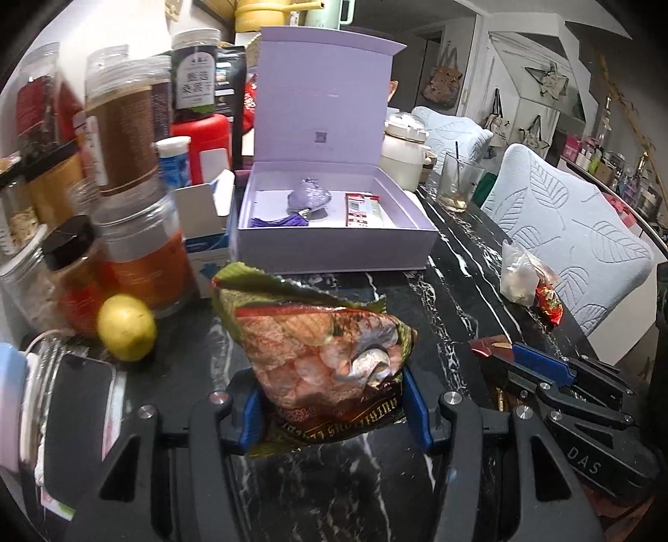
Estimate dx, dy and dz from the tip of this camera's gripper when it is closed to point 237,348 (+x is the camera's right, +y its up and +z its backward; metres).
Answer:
(-0.081, -0.022, -0.072)

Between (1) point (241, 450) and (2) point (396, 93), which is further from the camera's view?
(2) point (396, 93)

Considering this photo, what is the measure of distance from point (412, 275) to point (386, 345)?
0.772 ft

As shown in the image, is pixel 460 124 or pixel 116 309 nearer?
pixel 116 309

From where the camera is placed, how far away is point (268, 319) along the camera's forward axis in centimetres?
7.0

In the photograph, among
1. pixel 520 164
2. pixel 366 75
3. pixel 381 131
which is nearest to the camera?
pixel 366 75

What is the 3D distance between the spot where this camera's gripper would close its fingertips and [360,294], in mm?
143

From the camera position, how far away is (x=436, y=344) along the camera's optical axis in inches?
9.07

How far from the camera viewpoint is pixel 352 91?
0.341 meters

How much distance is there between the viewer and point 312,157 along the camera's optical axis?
15.75 inches

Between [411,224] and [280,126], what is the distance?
0.262 m

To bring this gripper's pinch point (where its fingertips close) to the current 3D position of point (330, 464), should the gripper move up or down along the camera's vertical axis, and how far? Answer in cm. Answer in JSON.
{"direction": "down", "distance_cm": 9.1}

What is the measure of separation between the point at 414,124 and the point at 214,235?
1.305ft

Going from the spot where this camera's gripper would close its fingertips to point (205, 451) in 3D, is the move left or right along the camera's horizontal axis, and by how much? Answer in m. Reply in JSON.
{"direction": "left", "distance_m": 0.033}

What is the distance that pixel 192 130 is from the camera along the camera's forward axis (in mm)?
217

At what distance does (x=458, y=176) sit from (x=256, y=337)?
1.640ft

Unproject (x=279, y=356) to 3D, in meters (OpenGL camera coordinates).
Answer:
(-0.015, -0.021, -0.070)

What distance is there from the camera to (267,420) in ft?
0.274

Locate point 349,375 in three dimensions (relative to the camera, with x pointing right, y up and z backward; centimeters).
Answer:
(0.5, -2.8, -7.2)

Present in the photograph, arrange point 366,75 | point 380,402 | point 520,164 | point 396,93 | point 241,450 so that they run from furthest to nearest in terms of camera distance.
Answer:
point 396,93 > point 520,164 > point 366,75 > point 380,402 > point 241,450

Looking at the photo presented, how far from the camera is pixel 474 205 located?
0.537 meters

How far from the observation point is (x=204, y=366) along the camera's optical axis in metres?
0.183

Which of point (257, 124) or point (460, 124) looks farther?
point (460, 124)

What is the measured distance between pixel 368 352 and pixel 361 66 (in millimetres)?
452

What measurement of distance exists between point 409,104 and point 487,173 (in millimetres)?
1640

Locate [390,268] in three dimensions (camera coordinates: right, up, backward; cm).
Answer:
(6.9, 1.6, -30.1)

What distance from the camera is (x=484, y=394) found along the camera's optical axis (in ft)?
0.625
